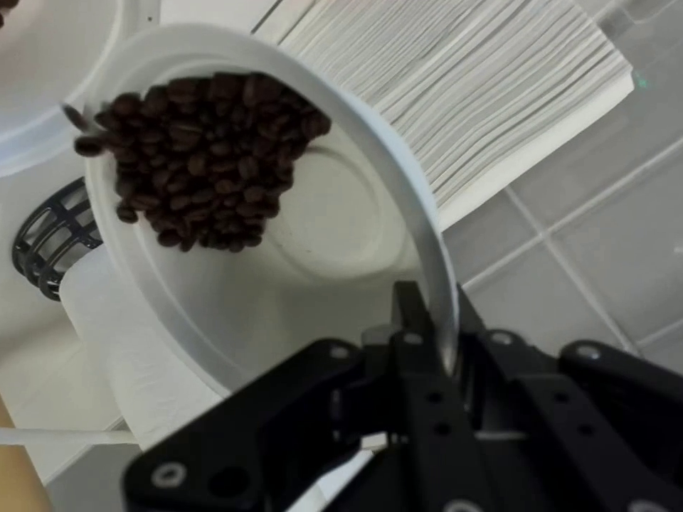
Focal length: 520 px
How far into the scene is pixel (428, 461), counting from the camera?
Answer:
7.8cm
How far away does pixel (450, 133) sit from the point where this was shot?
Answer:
30.0cm
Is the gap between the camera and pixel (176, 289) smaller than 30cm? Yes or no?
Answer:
yes
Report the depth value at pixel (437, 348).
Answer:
12.9cm
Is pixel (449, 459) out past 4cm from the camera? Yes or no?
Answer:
yes
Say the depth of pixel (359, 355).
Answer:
11.9cm
